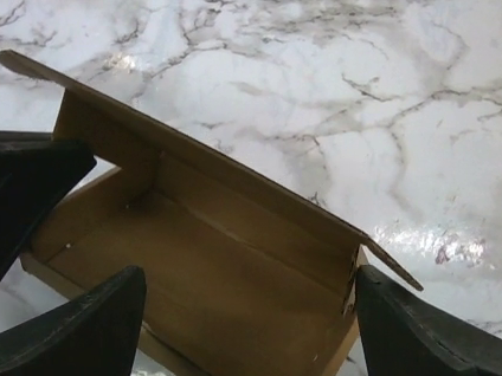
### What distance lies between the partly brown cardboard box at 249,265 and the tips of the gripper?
I estimate 73 mm.

